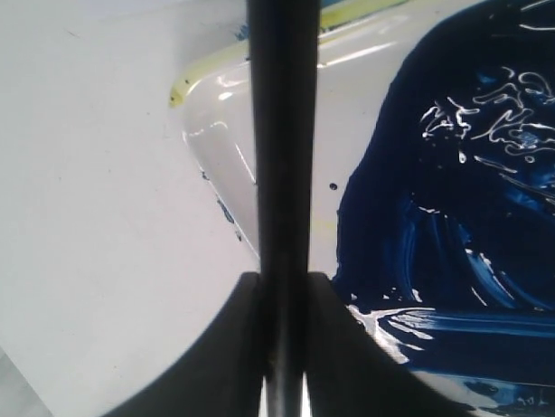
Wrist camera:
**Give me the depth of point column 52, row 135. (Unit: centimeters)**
22.9 centimeters.

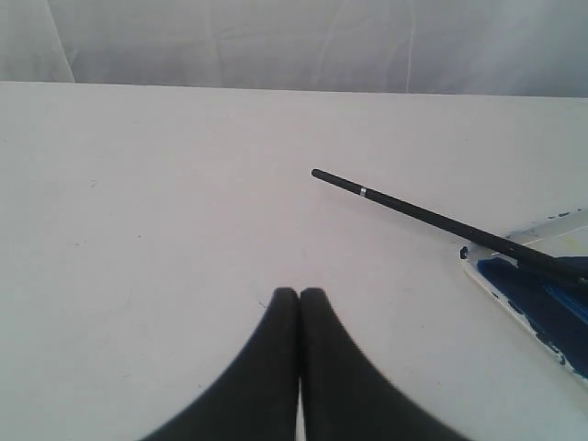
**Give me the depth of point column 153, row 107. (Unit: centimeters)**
67.6 centimeters.

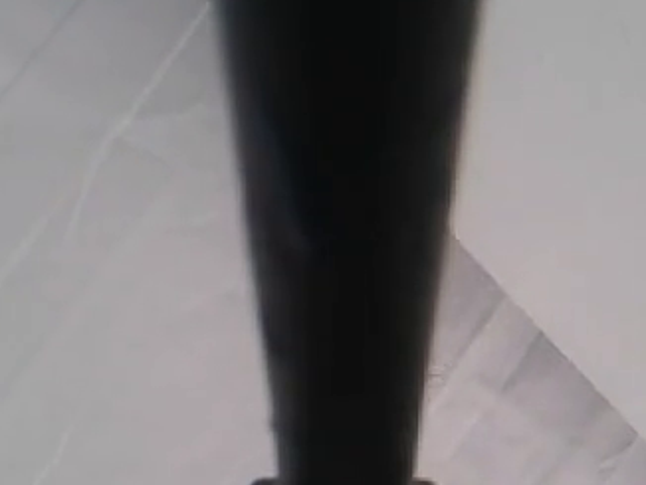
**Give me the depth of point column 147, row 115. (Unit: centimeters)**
52.0 centimeters.

